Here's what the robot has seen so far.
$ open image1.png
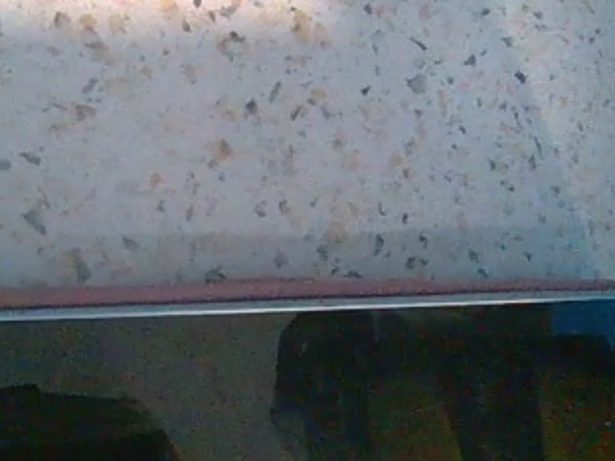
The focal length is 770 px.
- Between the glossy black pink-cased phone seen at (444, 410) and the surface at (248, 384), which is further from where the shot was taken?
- the glossy black pink-cased phone seen at (444, 410)
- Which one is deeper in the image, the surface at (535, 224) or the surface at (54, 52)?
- the surface at (535, 224)
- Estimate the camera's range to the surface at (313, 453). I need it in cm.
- 11.3 cm
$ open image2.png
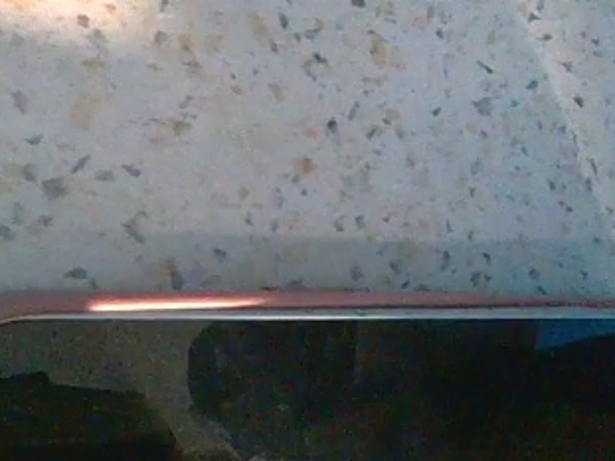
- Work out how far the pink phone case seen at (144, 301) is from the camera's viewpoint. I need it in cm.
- 9.9 cm
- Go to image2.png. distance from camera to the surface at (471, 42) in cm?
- 14.6 cm
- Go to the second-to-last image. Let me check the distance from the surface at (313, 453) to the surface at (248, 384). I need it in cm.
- 1.6 cm
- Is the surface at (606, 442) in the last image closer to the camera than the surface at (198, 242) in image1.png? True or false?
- false
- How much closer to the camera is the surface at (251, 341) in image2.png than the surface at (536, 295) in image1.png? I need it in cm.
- 3.3 cm
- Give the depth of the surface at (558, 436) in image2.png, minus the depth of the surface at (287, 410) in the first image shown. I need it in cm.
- 2.6 cm
